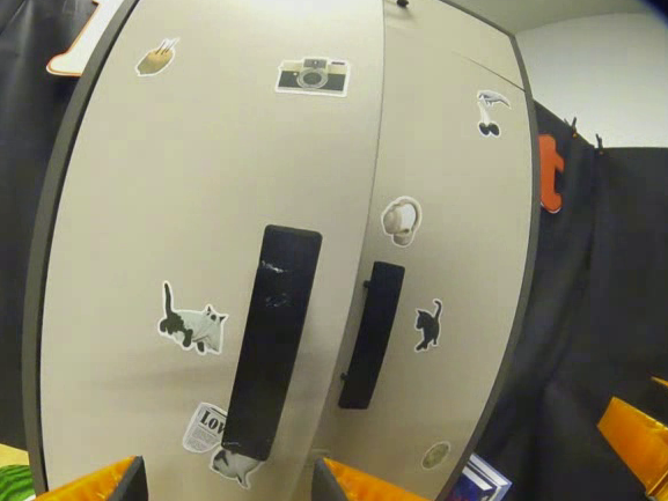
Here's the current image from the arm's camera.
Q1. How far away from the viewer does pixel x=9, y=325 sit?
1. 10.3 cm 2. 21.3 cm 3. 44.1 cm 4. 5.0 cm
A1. 3

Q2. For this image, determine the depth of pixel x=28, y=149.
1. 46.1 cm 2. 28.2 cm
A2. 1

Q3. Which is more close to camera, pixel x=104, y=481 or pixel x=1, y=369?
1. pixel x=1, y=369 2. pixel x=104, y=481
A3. 2

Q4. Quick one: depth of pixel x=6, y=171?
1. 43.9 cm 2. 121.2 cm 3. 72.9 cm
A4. 1

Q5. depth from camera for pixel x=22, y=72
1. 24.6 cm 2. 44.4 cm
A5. 2

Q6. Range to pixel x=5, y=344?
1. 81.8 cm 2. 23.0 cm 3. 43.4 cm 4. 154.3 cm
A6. 3

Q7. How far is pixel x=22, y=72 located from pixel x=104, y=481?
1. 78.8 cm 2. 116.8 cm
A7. 1

